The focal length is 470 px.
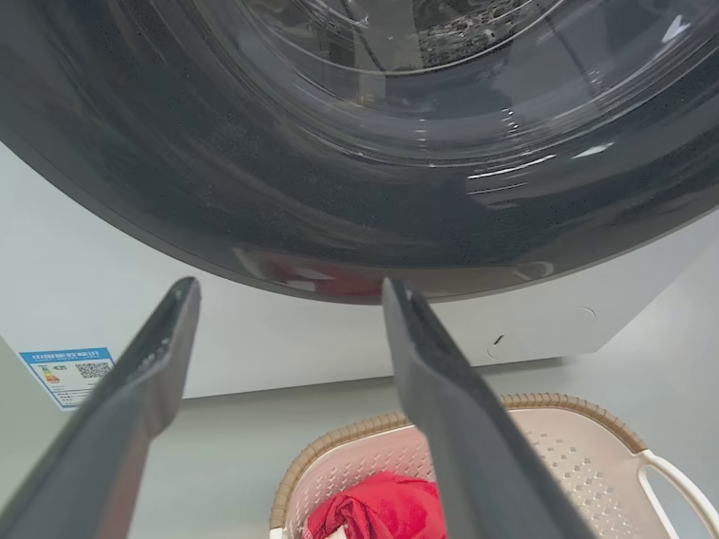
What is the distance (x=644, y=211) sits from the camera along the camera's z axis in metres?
0.32

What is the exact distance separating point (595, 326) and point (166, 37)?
1.650 feet

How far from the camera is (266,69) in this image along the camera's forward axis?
9.66 inches

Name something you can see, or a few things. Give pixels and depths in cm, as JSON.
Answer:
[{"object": "basket", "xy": [582, 445], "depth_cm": 40.9}]

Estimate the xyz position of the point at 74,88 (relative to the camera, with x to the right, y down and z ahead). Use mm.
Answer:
(-130, -84, 195)

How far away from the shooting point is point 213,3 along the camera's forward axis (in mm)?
215

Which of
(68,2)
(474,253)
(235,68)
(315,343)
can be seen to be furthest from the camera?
(315,343)

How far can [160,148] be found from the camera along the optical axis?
0.756ft

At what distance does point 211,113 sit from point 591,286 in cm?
37.8

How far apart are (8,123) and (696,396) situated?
30.83 inches

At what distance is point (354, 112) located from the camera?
0.28m

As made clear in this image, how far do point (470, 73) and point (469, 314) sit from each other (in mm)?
230

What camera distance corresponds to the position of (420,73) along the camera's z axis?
0.28 m

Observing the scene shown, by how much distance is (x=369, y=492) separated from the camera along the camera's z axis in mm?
389

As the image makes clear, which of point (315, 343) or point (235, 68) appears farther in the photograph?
point (315, 343)

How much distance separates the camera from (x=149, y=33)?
0.20 m

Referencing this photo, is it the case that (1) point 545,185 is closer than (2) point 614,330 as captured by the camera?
Yes

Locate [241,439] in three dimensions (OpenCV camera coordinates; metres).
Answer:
(-0.125, 0.184, 0.480)
